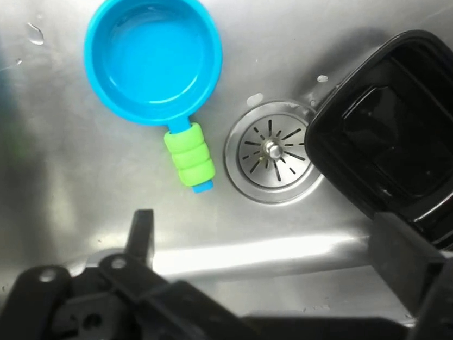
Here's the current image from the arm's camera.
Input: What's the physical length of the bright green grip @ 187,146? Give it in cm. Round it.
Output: roughly 5 centimetres
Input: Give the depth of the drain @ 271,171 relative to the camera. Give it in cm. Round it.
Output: roughly 43 centimetres
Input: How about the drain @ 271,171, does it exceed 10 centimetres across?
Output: nope
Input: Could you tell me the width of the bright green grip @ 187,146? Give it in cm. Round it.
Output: roughly 3 centimetres
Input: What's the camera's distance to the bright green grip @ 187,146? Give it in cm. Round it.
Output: roughly 37 centimetres
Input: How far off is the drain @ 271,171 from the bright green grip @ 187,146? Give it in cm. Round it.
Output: roughly 11 centimetres
